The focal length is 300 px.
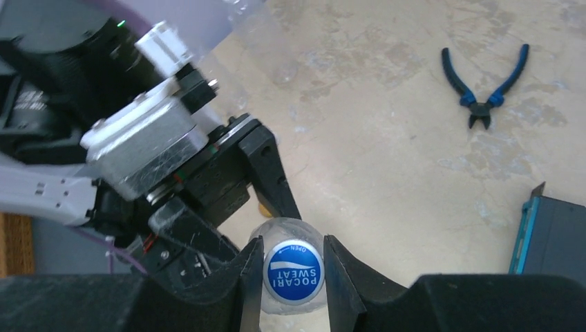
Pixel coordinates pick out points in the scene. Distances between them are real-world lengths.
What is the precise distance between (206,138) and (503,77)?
1.602ft

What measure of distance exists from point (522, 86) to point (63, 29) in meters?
0.535

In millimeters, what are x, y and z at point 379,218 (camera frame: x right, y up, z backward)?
(121, -73, -446)

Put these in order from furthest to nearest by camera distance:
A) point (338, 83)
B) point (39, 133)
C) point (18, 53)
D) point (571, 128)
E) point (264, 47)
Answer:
point (338, 83)
point (264, 47)
point (571, 128)
point (39, 133)
point (18, 53)

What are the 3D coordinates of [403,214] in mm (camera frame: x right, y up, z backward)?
(154, -66, -436)

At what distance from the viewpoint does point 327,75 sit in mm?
560

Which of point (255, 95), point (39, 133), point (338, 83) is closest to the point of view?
point (39, 133)

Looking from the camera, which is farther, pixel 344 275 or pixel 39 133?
pixel 39 133

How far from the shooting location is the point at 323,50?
583 mm

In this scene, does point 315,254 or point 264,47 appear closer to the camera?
point 315,254

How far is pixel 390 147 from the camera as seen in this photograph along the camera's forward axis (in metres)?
0.474

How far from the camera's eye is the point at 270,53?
52.0 centimetres

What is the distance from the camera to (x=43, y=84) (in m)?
0.183

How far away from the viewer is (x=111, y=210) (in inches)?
18.11

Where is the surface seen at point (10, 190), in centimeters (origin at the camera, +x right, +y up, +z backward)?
(-36.2, -2.6, -37.3)

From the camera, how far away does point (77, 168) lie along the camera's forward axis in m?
0.442

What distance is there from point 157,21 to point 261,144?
0.581m

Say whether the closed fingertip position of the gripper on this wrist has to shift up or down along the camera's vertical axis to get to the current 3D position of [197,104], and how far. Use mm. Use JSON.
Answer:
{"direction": "up", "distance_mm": 65}

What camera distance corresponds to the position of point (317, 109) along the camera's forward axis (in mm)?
544

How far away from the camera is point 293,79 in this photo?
0.586 m

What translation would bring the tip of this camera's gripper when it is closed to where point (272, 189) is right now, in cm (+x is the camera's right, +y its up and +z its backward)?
(-1.5, 2.3, -6.0)

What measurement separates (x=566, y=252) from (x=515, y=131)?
17.5 cm

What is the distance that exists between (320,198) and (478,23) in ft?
1.277

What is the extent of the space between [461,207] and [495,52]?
257 mm

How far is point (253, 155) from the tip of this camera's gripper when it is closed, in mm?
63

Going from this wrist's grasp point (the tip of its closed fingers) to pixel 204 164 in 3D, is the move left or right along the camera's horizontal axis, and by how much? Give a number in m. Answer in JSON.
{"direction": "left", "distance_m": 0.053}

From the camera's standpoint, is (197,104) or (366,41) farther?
(366,41)
